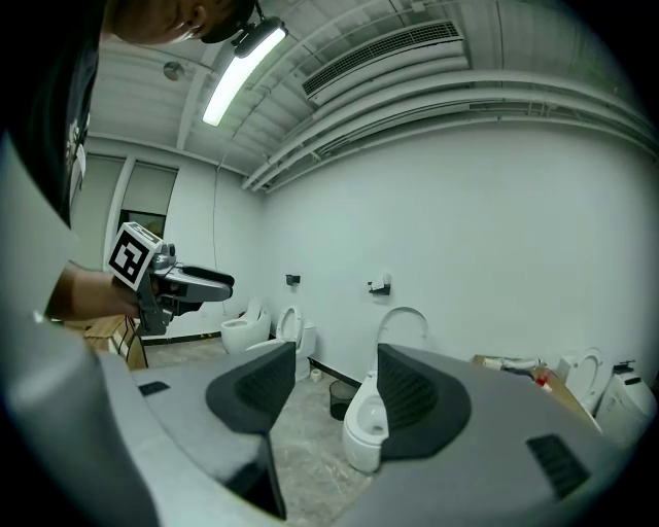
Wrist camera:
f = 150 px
Which is further off, pixel (268, 323) or pixel (414, 165)?
pixel (268, 323)

Estimate depth: pixel (379, 402).
0.81 m

Could you estimate how far pixel (327, 396) is from the camera?
1.25 m

is pixel (216, 258) more distant from the lens than pixel (259, 231)
no

